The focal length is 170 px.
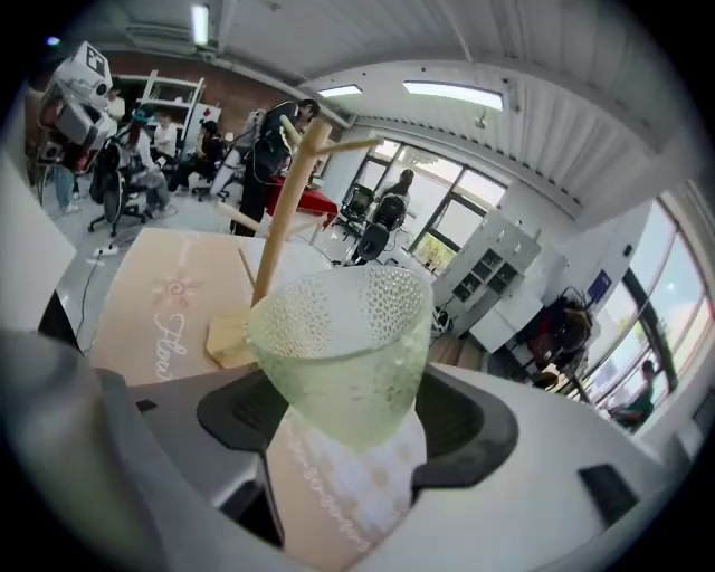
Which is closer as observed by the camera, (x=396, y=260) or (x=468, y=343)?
(x=468, y=343)

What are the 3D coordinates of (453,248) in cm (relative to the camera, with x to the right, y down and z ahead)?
(182.9, -64.7, 290.5)

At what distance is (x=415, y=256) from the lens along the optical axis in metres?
3.370

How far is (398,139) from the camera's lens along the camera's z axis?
3163 millimetres

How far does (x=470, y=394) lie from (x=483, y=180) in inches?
145.89

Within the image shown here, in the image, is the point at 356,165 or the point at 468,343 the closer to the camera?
the point at 468,343

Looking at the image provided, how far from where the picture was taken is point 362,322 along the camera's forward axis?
0.314 feet

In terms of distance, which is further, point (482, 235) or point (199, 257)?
point (482, 235)

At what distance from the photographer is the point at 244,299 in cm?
33.2

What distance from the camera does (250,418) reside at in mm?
61

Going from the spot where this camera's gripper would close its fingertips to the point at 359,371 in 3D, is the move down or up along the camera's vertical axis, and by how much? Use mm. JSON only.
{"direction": "up", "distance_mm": 21}

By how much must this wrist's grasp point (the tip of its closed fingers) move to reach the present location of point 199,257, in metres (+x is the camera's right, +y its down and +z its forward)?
(-0.394, -0.118, 0.232)

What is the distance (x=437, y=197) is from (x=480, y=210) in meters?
0.873

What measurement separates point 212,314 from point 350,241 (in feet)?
11.096

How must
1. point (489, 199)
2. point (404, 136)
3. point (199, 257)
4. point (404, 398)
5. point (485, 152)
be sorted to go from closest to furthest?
point (404, 398) → point (199, 257) → point (485, 152) → point (489, 199) → point (404, 136)

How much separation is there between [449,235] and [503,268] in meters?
1.302

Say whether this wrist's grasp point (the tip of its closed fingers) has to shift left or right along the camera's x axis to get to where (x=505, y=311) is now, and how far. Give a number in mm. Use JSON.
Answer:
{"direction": "right", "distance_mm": 1972}

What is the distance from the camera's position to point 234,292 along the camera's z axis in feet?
1.088

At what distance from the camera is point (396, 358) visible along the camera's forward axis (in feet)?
0.195

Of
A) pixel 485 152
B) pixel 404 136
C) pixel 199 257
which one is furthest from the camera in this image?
pixel 404 136

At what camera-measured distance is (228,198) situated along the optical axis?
7.466 feet

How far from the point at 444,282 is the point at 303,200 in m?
2.224

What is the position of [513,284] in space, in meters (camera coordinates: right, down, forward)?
(2.068, 0.020, 1.750)

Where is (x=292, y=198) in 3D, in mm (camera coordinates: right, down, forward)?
(-63, -83, 150)

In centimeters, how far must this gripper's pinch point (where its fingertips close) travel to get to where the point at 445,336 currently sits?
244.7

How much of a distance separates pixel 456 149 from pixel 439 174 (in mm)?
607

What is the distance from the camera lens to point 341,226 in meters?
3.927
